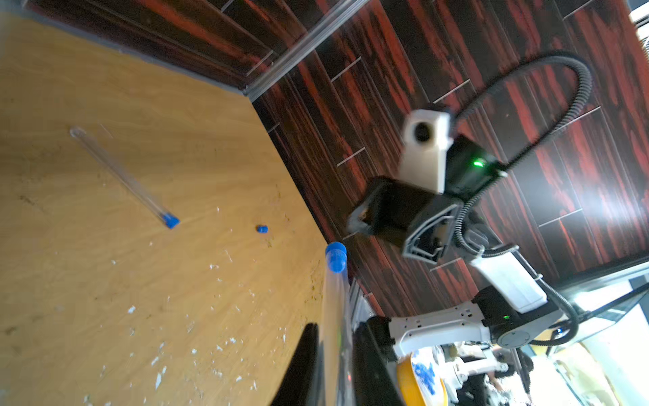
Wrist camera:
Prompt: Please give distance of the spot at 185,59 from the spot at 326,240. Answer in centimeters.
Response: 62.9cm

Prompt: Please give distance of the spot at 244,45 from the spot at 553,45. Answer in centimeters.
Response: 78.0cm

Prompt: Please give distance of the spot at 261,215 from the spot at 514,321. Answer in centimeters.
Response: 54.5cm

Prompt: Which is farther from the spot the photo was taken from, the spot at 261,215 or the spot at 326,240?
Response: the spot at 326,240

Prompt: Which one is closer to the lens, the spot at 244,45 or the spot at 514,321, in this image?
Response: the spot at 514,321

